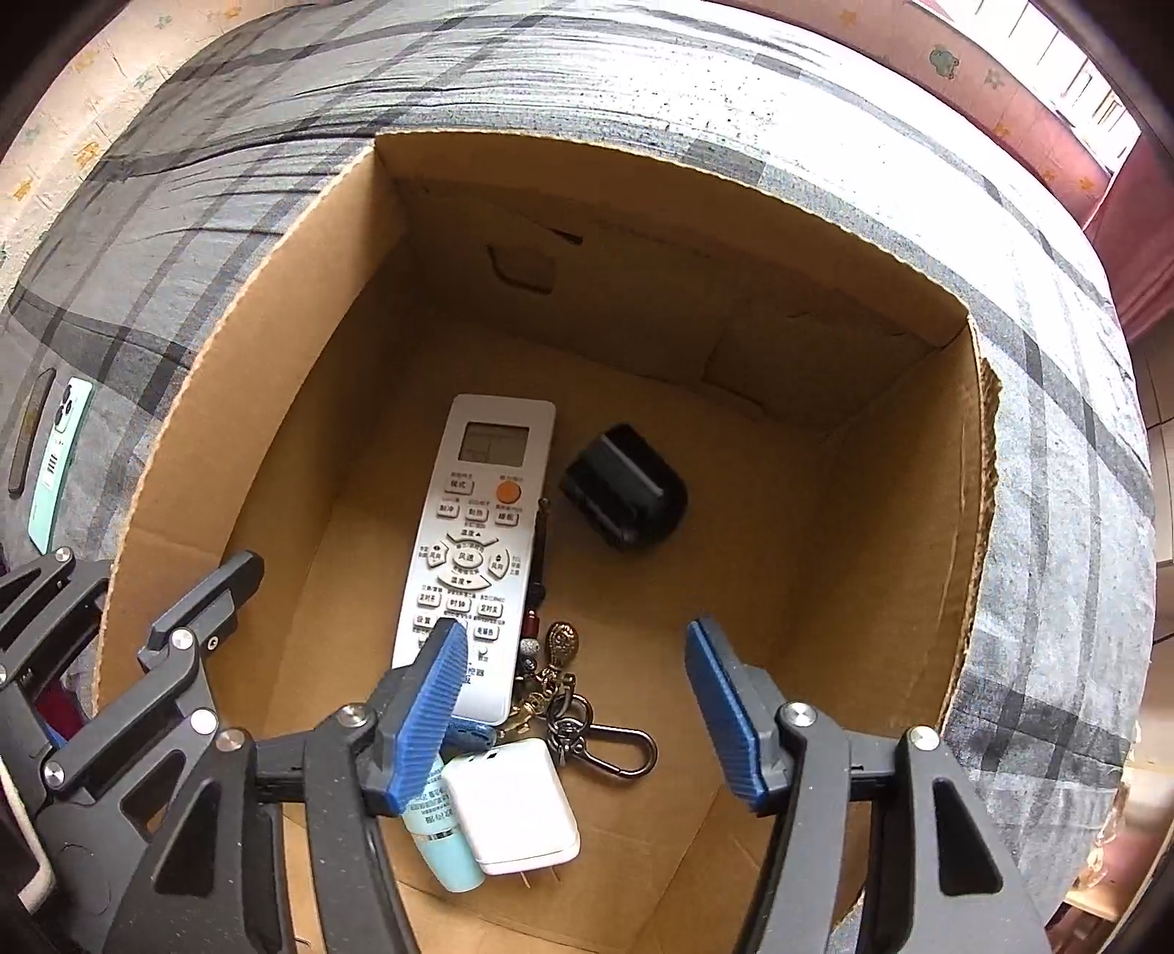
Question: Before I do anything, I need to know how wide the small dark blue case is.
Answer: 4.6 centimeters

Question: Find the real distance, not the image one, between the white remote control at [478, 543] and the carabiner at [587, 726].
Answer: 8.4 centimeters

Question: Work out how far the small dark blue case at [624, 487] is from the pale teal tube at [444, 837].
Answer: 15.5 centimeters

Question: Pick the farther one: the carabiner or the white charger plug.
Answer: the carabiner

